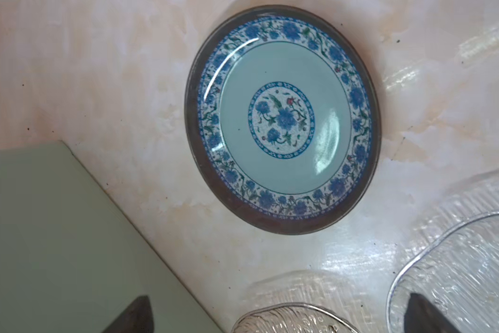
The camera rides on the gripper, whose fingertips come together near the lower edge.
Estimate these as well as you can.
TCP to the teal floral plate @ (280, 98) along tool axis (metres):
0.159
